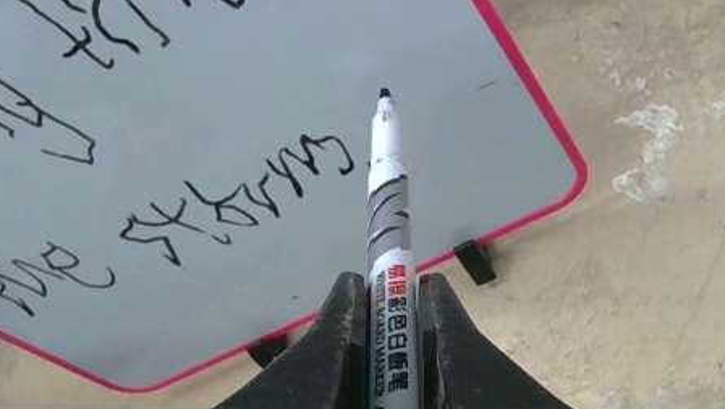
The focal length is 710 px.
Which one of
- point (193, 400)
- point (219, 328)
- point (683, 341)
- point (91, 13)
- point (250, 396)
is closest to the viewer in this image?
point (250, 396)

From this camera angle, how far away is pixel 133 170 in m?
0.340

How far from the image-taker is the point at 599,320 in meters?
0.378

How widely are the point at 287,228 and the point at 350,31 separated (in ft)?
0.419

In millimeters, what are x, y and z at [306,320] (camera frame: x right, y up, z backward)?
(-35, -74, -450)

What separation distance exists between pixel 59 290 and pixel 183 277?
0.068 m

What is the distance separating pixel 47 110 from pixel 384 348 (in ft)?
0.806

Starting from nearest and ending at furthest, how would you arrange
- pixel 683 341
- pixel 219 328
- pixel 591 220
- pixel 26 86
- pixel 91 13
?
1. pixel 91 13
2. pixel 26 86
3. pixel 683 341
4. pixel 591 220
5. pixel 219 328

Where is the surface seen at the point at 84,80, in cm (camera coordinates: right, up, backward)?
(-11.5, 5.2, -30.0)

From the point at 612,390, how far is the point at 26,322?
33.3 cm

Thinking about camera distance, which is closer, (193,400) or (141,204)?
(141,204)

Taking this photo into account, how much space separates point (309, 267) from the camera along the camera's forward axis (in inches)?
16.06

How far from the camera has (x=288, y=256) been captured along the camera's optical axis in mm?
399

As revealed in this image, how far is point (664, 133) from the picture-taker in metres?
0.385

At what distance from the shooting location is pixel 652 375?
35.9 cm

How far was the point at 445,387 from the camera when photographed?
8.6 cm

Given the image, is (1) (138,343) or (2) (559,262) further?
(1) (138,343)

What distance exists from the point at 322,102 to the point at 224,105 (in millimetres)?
44

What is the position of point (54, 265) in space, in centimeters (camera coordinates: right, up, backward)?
(-16.5, -3.3, -38.5)

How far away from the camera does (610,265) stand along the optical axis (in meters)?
0.382

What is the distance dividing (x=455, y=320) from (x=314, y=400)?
3.8 centimetres

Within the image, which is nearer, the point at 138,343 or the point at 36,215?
the point at 36,215

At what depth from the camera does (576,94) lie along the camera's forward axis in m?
0.415
